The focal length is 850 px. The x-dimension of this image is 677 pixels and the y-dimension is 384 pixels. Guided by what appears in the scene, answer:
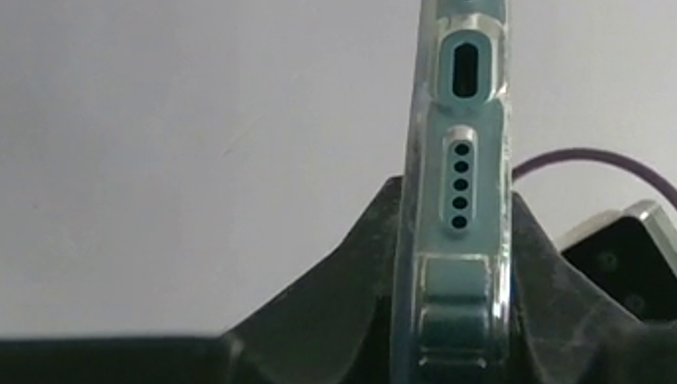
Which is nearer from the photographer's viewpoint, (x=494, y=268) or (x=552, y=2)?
(x=494, y=268)

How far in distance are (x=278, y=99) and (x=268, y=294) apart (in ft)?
0.684

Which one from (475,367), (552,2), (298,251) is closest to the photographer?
(475,367)

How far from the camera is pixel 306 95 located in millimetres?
855

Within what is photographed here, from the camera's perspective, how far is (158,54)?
2.737 ft

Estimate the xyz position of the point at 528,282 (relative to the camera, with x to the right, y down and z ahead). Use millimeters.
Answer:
(21, 10, 95)

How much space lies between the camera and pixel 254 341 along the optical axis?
83 mm

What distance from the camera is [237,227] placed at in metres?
0.897

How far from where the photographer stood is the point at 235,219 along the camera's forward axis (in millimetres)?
895

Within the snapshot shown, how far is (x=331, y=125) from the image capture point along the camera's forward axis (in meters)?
0.867

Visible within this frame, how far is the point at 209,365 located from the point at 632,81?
89.8cm

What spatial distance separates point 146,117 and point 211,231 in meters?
0.133

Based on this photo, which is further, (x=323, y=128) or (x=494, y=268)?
(x=323, y=128)

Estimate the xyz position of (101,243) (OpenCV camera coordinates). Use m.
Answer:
(-0.230, 0.047, 0.895)

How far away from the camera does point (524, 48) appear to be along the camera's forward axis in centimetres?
85.1

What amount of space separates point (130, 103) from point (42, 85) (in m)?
0.081

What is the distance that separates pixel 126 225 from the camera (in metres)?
0.891

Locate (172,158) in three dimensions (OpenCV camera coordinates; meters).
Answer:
(-0.160, -0.035, 0.870)

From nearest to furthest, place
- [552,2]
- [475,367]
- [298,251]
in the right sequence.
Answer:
[475,367] < [552,2] < [298,251]

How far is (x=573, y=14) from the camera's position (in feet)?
2.762

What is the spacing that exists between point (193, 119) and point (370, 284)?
779mm

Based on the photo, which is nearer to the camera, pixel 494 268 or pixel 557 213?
pixel 494 268

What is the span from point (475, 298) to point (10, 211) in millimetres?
853
